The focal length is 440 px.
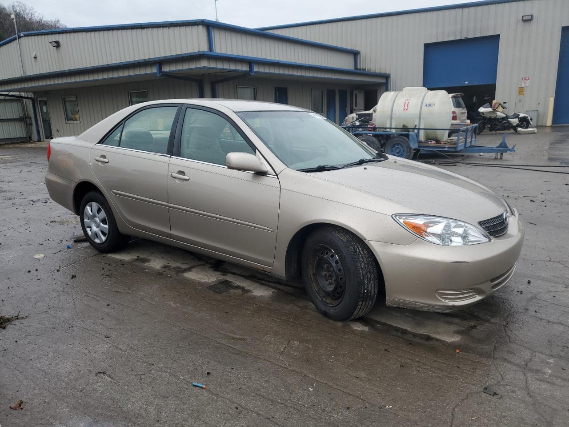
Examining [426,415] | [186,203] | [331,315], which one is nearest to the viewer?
[426,415]

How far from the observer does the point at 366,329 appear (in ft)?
10.8

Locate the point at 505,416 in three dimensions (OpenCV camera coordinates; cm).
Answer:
(118, 108, 236)

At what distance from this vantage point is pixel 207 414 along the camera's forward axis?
2398 millimetres

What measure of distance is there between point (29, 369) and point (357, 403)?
209 cm

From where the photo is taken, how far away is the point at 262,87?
19766 mm

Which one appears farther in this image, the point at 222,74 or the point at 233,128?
the point at 222,74

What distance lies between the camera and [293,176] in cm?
344

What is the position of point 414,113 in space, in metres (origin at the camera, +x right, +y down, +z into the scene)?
(3.76, -2.89, 12.69)

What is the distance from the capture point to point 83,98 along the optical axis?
21438mm

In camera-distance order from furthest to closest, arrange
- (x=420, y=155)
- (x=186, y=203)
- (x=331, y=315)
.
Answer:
(x=420, y=155) → (x=186, y=203) → (x=331, y=315)

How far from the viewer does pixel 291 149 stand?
12.6 ft

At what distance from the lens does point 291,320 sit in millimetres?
3441

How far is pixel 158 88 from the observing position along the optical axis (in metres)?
18.5

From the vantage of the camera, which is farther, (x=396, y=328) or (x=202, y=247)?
(x=202, y=247)

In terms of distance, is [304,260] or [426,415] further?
[304,260]

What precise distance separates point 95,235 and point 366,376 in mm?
3560

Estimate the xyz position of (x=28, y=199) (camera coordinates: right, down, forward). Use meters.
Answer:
(-4.88, -0.28, 8.39)

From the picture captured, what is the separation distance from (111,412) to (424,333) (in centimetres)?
216

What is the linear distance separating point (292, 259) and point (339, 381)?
43.3 inches

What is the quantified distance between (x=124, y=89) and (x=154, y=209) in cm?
1735

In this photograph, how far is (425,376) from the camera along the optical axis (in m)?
2.73

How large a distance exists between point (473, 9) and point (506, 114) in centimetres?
653
